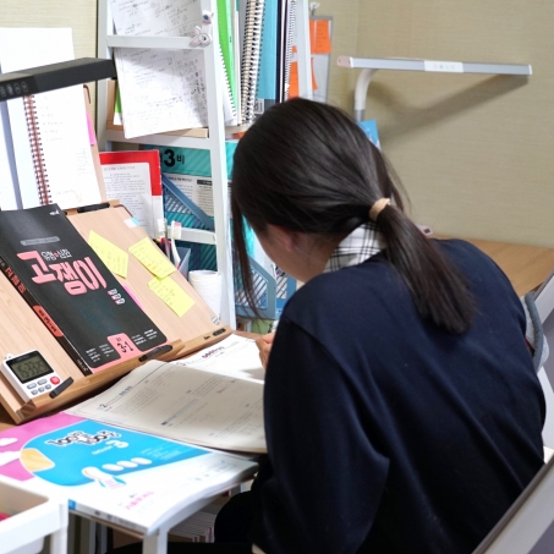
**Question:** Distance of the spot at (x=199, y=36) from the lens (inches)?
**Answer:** Approx. 75.2in.

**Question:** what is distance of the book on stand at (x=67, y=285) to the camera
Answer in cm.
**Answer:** Approx. 169.6cm.

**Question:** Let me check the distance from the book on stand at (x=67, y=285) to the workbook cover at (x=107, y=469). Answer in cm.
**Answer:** Approx. 34.3cm.

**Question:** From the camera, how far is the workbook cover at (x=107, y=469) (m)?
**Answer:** Approx. 1.410m.

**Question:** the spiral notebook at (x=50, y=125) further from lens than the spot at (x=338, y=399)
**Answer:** Yes.

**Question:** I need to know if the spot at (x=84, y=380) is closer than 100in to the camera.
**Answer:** Yes.

